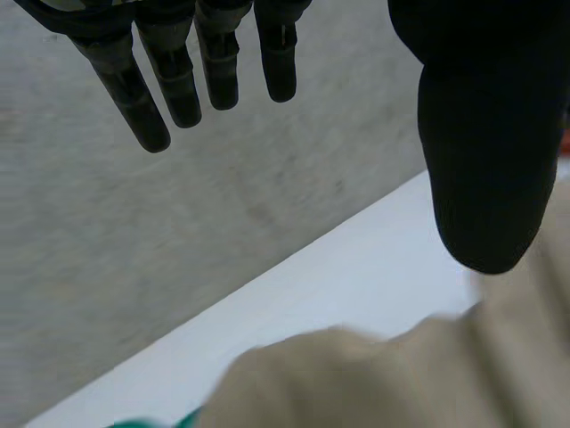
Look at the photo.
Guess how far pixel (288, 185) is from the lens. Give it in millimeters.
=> 685 mm or so.
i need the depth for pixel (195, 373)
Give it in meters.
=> Around 0.454 m.
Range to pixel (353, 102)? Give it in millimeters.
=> Somewhere near 733 mm.
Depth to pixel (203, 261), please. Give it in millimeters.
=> Somewhere near 627 mm.
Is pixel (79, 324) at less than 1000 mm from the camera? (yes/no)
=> Yes.
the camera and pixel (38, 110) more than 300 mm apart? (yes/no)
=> Yes.
